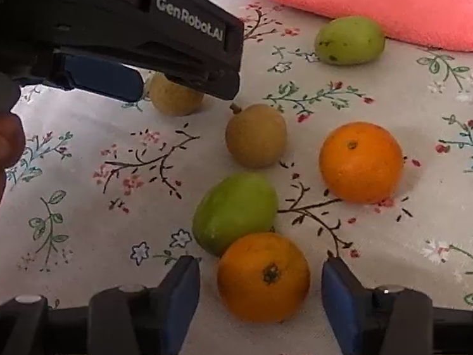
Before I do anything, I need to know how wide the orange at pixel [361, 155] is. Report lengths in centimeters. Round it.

3 cm

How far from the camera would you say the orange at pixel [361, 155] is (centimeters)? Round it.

17 cm

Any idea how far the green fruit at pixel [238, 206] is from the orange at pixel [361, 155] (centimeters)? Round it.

5 cm

